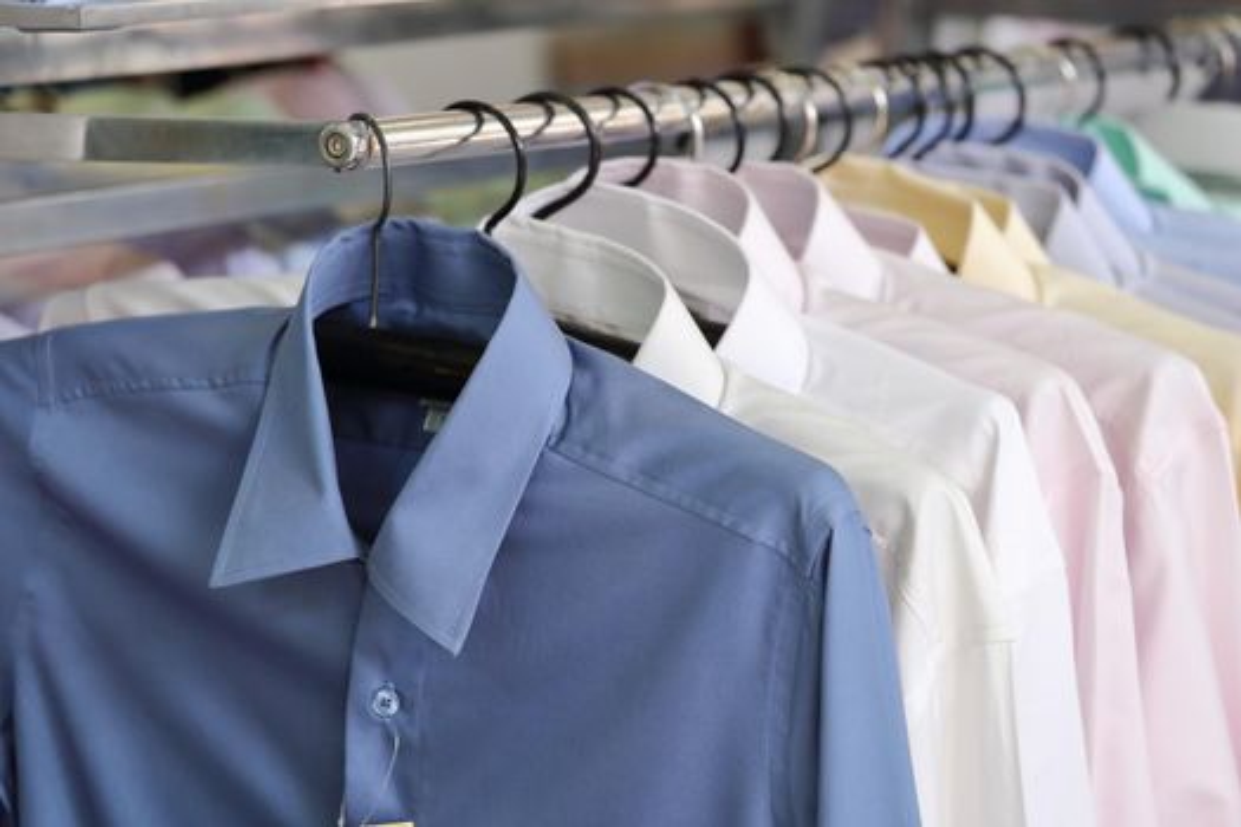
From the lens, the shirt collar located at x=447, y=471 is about 127.2cm away.
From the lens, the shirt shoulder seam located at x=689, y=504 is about 125.4cm away.
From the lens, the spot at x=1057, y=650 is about 136.0cm away.
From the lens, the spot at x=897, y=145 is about 182.8cm away.
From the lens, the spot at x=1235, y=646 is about 149.3cm away.
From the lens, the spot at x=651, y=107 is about 152.7cm away.
